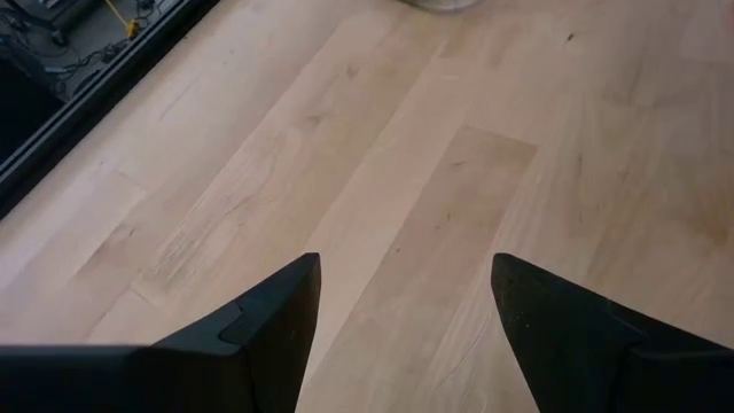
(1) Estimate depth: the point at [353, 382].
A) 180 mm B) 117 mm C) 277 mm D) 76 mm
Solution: A
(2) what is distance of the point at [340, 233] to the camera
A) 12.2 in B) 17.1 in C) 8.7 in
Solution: C
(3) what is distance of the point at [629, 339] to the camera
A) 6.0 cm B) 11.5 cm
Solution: A
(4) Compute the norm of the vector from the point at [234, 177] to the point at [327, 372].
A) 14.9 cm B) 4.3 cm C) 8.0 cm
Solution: A
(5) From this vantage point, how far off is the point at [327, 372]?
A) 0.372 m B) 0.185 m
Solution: B
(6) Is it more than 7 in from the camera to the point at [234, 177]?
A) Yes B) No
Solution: A
